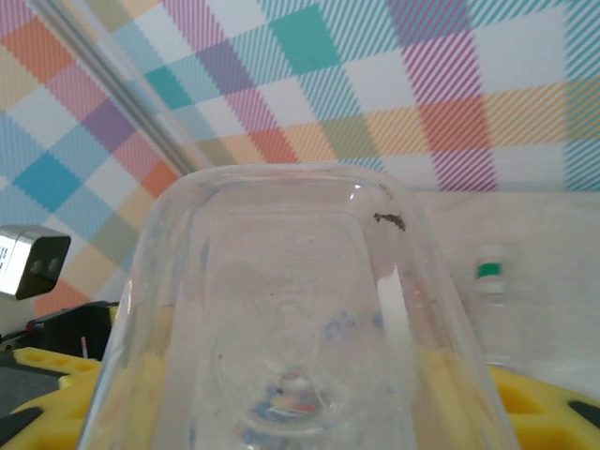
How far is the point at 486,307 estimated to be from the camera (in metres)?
0.46

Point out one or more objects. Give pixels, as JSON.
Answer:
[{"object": "clear bottle", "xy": [291, 309]}]

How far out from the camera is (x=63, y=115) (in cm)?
71.7

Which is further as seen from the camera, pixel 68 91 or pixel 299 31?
pixel 68 91

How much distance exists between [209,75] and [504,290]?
58.6 cm

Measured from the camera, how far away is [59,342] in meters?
0.26

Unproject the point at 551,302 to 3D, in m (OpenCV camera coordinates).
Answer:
(0.301, 0.089, 0.428)

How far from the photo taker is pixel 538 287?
1.465 feet

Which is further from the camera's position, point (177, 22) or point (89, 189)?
point (89, 189)

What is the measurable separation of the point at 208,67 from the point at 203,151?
249 millimetres

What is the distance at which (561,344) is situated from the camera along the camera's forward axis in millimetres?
396

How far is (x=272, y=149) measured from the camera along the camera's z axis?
75.3cm

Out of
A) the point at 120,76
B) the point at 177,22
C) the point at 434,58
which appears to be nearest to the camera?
the point at 434,58

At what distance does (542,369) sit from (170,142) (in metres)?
0.83

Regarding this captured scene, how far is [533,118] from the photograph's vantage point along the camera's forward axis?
1.540 feet

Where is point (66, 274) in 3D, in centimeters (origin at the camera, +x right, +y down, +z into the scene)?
(-46.1, 9.6, 73.3)

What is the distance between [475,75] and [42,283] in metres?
0.51

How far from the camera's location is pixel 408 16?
441 millimetres
